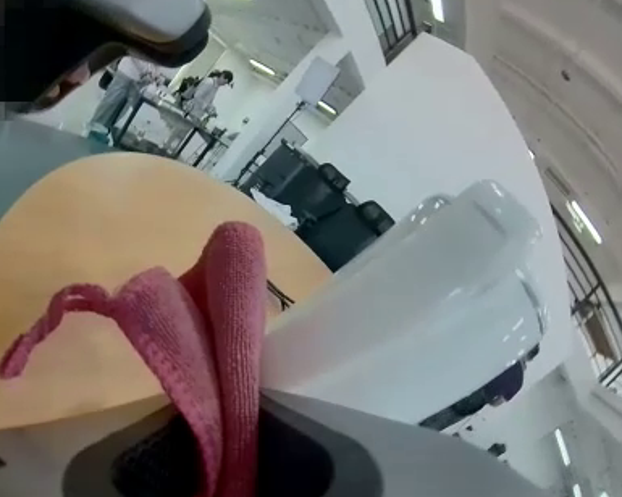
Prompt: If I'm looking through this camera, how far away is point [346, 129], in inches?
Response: 132.0 inches.

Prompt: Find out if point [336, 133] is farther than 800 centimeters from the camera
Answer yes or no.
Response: No.

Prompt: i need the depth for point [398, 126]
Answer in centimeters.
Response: 311.9 centimeters.

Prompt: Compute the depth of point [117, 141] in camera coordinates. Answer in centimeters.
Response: 175.2 centimeters.

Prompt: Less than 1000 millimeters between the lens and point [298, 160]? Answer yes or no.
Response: No.

